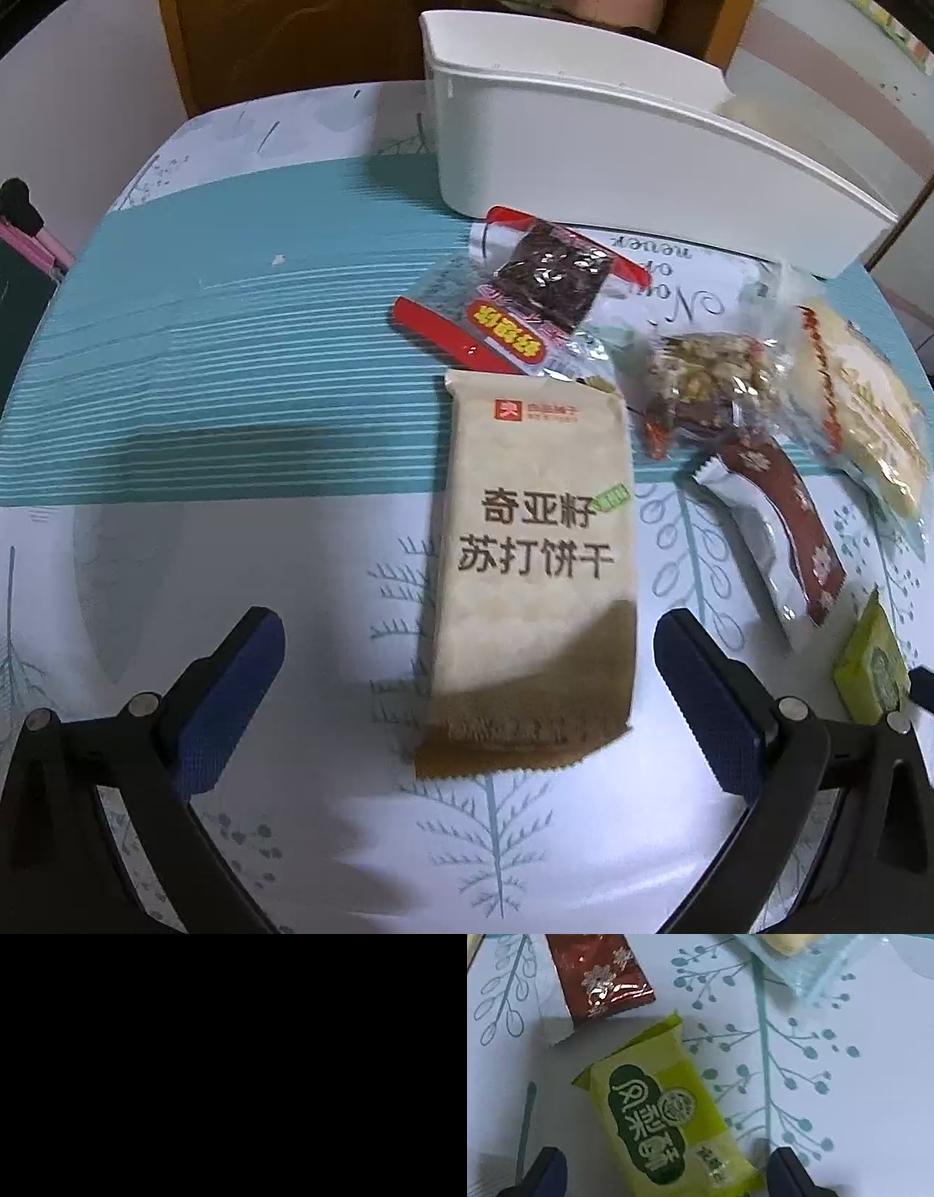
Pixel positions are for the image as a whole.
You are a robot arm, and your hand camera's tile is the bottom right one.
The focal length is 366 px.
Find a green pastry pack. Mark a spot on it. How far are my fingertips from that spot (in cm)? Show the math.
Where the fingertips would meet: pixel (669, 1156), depth: about 12.9 cm
Green pastry pack: pixel (666, 1117), depth: about 12.4 cm
Forward = object depth - fingertip depth = 12.4 - 12.9 = -0.5 cm
Right of the fingertips: about -0.1 cm
Down from the fingertips: about -1.5 cm
Total distance = sqrt(forward^2 + right^2 + down^2) = sqrt((-0.5)^2 + (-0.1)^2 + (-1.5)^2) = 1.6 cm
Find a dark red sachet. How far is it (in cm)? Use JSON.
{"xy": [594, 956], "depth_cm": 16.0}
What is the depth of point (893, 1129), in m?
0.122
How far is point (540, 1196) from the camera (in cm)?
9.2
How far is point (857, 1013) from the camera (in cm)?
14.2
